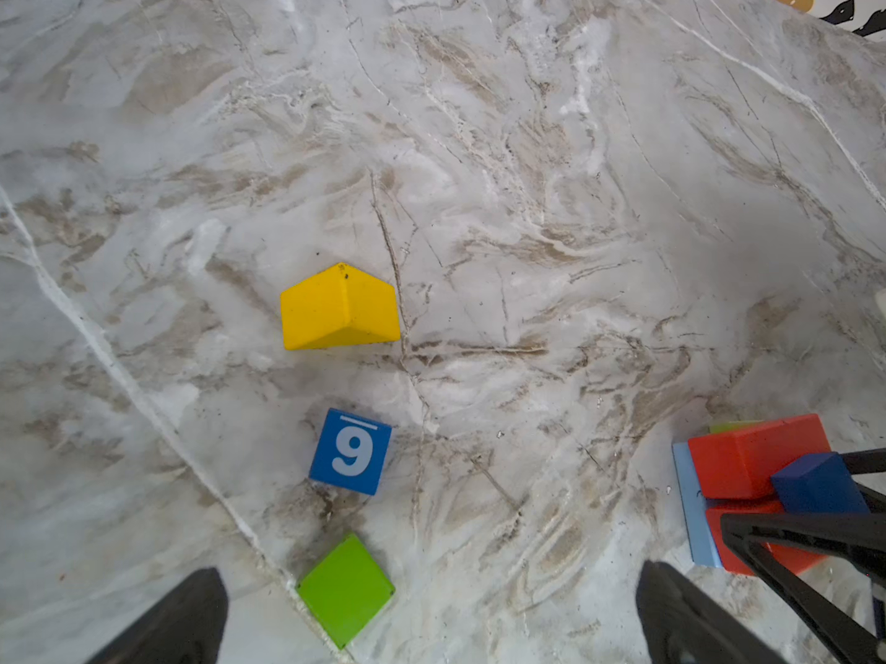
Reading the photo row by row from the top, which of the green cube at (345,590) or the yellow brick at (340,307) would you reach first? Answer: the yellow brick
In the camera image, which side of the yellow brick at (340,307), right or left, is the one nearer the gripper? Answer: right
